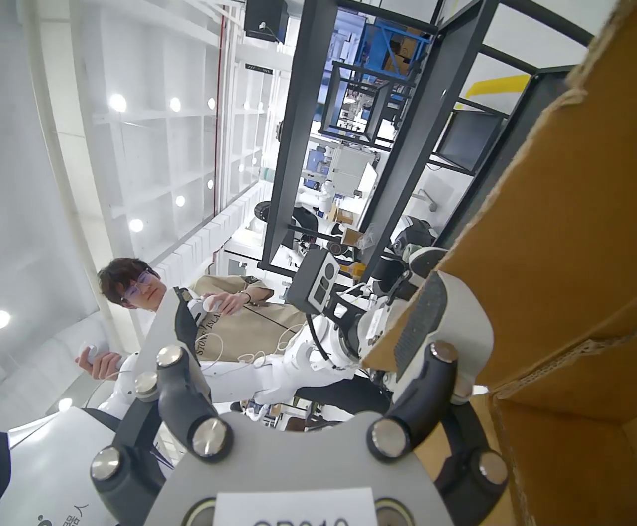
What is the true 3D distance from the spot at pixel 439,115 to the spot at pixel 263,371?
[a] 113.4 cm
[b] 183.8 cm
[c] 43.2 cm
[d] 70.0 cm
[d]
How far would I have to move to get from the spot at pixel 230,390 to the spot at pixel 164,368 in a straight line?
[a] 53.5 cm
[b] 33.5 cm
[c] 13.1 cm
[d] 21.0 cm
[a]
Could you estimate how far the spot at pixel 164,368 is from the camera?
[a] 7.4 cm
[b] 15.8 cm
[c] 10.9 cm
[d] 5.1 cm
[a]
